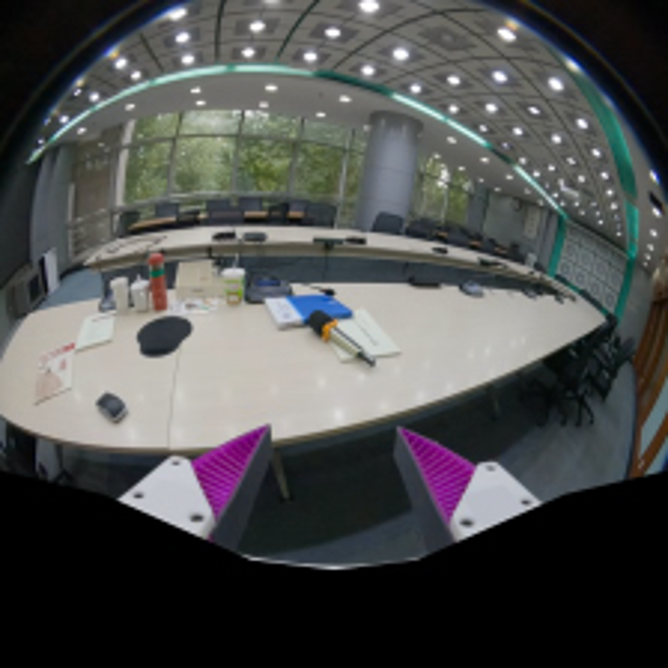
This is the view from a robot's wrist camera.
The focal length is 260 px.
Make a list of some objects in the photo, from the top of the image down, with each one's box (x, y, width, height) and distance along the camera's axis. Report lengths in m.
1. black office chair: [239, 197, 23, 15], 4.414 m
2. black office chair: [206, 200, 39, 27], 2.576 m
3. black office chair: [155, 203, 24, 15], 3.415 m
4. black office chair: [301, 203, 36, 27], 3.443 m
5. black office chair: [265, 203, 24, 24], 3.159 m
6. black office chair: [370, 212, 36, 24], 3.747 m
7. black office chair: [406, 218, 32, 24], 4.491 m
8. black office chair: [447, 227, 24, 21], 3.933 m
9. red bottle: [149, 253, 18, 57], 0.763 m
10. white bottle: [221, 268, 24, 36], 0.898 m
11. white bottle: [110, 277, 18, 36], 0.721 m
12. white bottle: [131, 277, 18, 36], 0.770 m
13. blue folder: [286, 295, 66, 27], 0.984 m
14. black mouse pad: [137, 316, 54, 42], 0.713 m

